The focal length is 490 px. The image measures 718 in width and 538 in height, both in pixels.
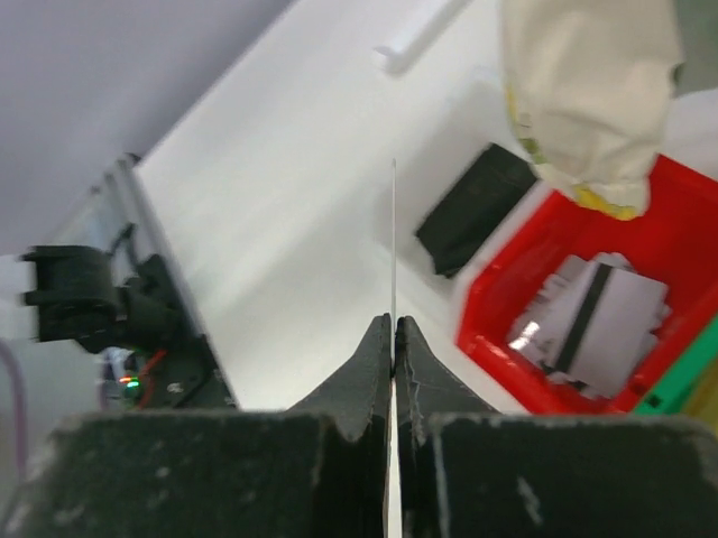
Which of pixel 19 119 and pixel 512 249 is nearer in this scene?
pixel 512 249

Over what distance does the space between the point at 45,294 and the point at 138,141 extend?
1.226 feet

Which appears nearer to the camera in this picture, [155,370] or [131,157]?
[155,370]

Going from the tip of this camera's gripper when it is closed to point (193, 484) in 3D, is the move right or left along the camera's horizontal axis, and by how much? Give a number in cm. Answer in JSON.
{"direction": "left", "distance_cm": 2.2}

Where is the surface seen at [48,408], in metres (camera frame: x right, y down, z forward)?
(-0.386, 0.175, 0.635)

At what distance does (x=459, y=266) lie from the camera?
39.9 centimetres

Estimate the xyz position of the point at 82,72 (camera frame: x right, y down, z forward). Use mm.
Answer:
(-351, -251, 647)

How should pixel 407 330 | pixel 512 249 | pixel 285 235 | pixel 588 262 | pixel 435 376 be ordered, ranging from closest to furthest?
1. pixel 435 376
2. pixel 407 330
3. pixel 512 249
4. pixel 588 262
5. pixel 285 235

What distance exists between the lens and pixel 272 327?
1.628 feet

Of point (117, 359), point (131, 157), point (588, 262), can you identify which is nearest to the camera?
point (588, 262)

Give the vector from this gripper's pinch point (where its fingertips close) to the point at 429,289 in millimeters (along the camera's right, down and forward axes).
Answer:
(50, 1, 266)

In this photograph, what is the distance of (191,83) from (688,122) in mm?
635

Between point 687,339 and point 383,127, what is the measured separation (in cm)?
35.5

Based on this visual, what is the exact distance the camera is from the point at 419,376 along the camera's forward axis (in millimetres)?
94

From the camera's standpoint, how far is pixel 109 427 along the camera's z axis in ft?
0.116

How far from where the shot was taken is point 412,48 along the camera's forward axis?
50.5 centimetres

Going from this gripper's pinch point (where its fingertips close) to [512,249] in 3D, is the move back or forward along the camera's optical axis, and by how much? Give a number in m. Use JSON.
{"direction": "forward", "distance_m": 0.162}

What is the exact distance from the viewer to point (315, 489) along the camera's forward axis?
0.033 metres

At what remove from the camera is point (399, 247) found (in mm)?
447

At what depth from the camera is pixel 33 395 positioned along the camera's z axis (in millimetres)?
661

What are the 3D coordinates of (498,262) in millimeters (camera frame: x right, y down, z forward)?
(92, -4, 312)

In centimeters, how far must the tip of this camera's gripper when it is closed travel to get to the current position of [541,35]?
11.6

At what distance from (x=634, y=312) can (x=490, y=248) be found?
0.112 m

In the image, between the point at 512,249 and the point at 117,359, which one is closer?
the point at 512,249

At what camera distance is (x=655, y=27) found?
0.160 meters

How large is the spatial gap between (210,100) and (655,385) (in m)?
0.637

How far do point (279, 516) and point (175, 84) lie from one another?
2.545 feet
